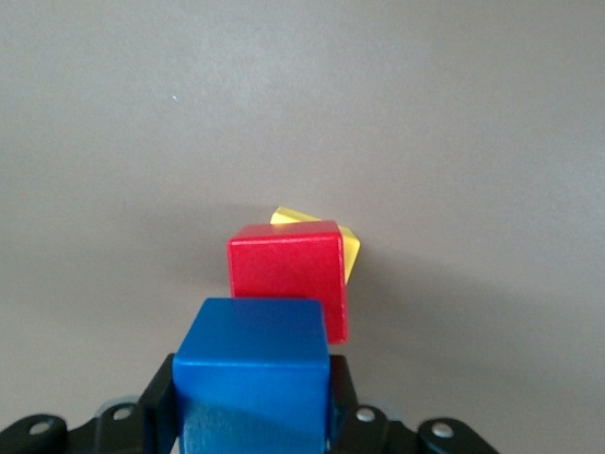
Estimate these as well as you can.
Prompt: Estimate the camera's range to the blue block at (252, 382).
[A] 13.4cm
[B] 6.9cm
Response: A

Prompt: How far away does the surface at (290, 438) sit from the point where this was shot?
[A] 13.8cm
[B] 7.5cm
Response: A

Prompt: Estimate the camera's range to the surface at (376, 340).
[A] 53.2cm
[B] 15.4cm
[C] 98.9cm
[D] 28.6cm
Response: D

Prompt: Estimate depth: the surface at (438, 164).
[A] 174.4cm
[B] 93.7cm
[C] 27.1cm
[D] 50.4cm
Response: C

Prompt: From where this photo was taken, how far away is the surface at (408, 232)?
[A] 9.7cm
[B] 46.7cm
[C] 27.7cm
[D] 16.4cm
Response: C

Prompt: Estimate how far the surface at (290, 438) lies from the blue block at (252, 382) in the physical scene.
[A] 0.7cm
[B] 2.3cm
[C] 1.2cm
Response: B

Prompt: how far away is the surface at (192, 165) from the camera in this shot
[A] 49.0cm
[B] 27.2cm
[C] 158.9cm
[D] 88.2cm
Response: B

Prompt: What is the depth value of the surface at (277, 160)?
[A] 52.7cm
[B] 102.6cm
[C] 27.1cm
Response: C

